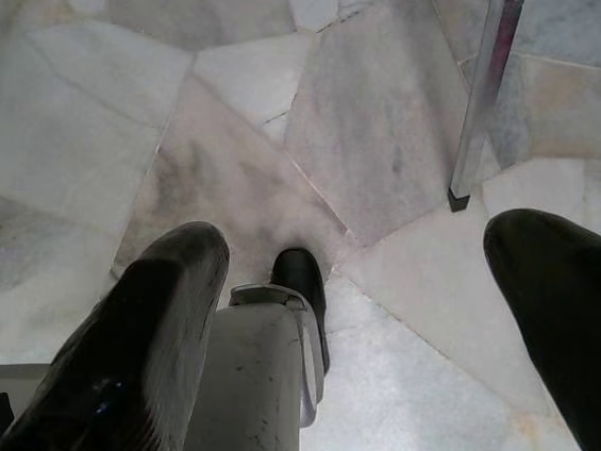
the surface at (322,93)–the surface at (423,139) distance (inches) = 6.5
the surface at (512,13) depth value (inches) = 13.9
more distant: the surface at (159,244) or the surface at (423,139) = surface at (423,139)
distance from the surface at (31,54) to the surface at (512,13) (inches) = 26.8
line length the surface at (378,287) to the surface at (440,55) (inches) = 13.9
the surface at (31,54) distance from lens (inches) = 25.9
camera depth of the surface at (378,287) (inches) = 25.0
